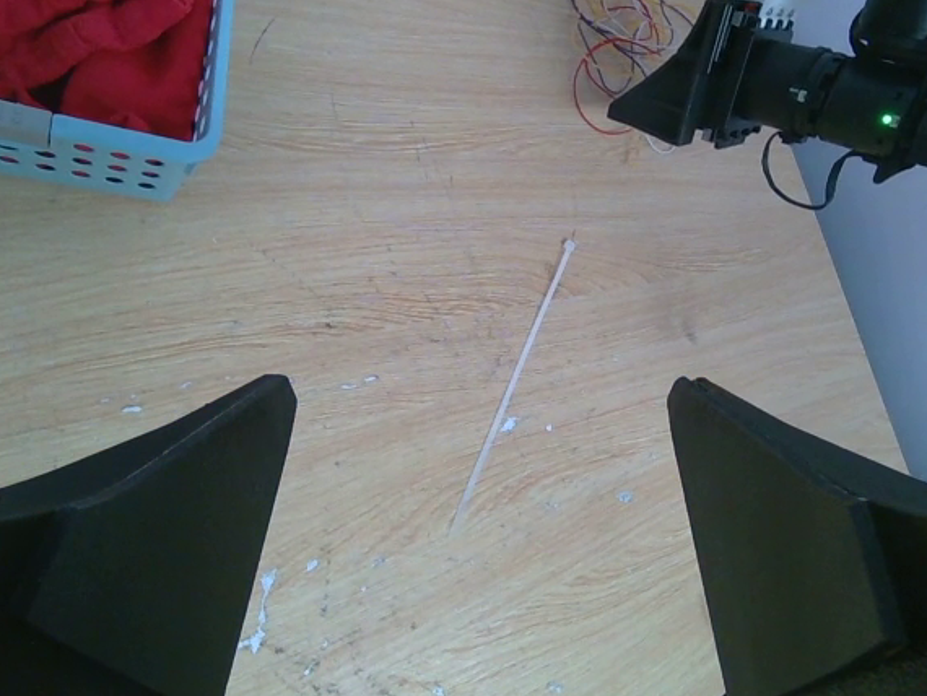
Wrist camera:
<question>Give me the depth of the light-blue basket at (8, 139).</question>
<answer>Approximately 0.259 m.</answer>
